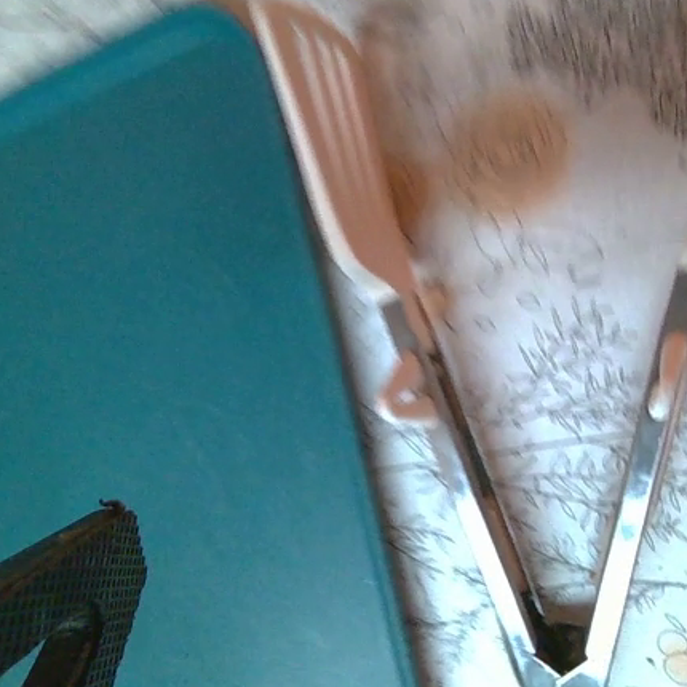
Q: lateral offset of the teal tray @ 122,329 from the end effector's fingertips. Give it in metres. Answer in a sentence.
Centering the tool tip on the teal tray @ 122,329 calls for a sideways translation of 0.119 metres to the left.
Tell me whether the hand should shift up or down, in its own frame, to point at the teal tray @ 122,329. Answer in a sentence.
In the gripper's frame, the vertical direction toward the teal tray @ 122,329 is down.
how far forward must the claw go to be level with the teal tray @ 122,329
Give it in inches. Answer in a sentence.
The forward distance from the fingertips along the tool axis to the teal tray @ 122,329 is 5.7 inches.
